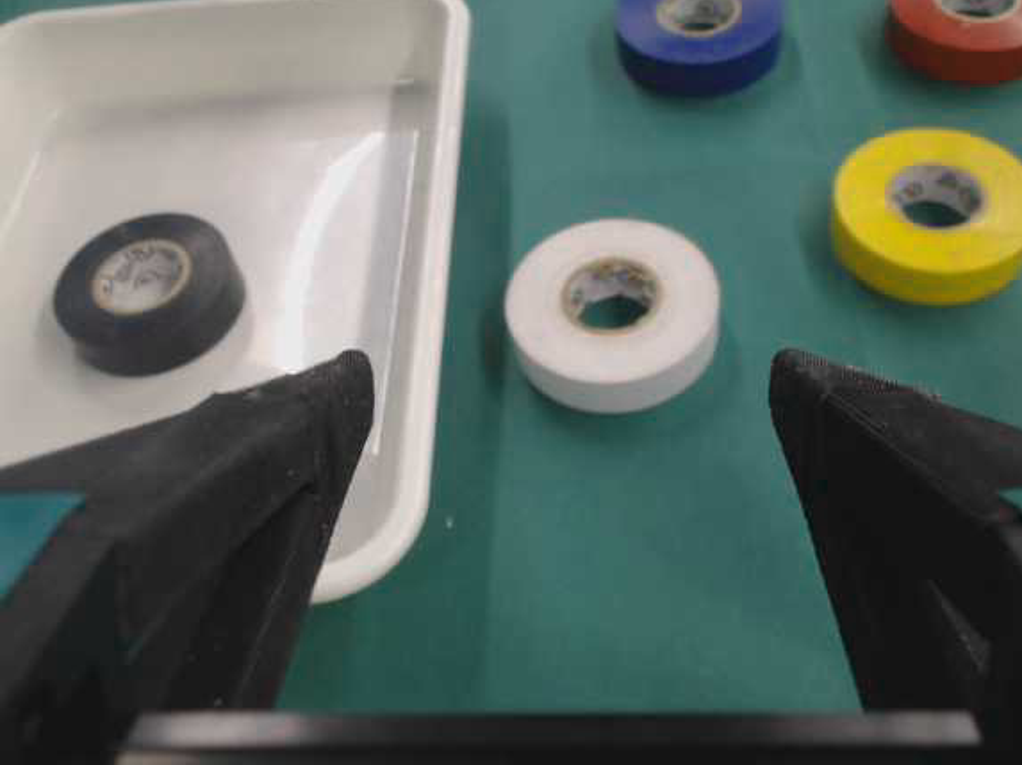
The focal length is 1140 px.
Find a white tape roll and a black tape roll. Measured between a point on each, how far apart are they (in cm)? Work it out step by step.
White tape roll: at (589, 364), depth ≈ 38.5 cm
Black tape roll: at (152, 291), depth ≈ 42.6 cm
Offset in the image plane ≈ 16.5 cm
Depth offset = 42.6 - 38.5 = 4.1 cm
Distance = √(offset in the image plane² + depth offset²) = √(16.5² + 4.1²) = 17.0 cm
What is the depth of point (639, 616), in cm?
34.7
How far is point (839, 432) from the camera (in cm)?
13.5
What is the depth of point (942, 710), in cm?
12.0
